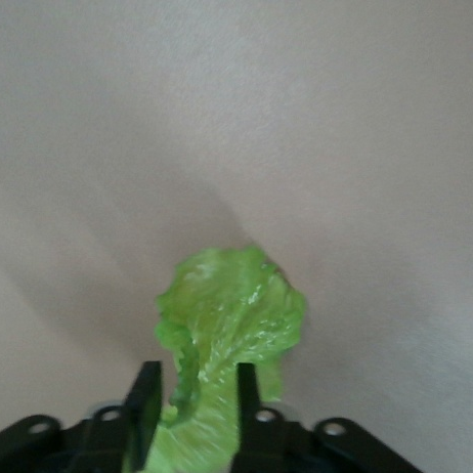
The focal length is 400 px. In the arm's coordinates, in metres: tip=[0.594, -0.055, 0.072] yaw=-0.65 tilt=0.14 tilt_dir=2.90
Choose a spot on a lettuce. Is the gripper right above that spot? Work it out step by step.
Lettuce: pixel (235, 306)
Spot straight below the gripper: (202, 385)
Gap right in the picture ~ 0.013 m
Gap up in the picture ~ 0.030 m
Picture right, in the arm's axes = (cos(yaw), sin(yaw)) = (cos(-0.65), sin(-0.65)) = (0.796, -0.605)
Picture up, in the arm's axes = (-sin(yaw), cos(yaw)) = (0.605, 0.796)
Move = gap right * picture right + gap up * picture up = 0.013 * (0.796, -0.605) + 0.030 * (0.605, 0.796) = (0.028, 0.016) m
Target = tip + move = (0.594, -0.055) + (0.028, 0.016) = (0.622, -0.039) m
Length of the move = sqrt(0.028**2 + 0.016**2) = 0.032 m
Lined up (within 0.02 m)? 0.032 >= 0.02, so no
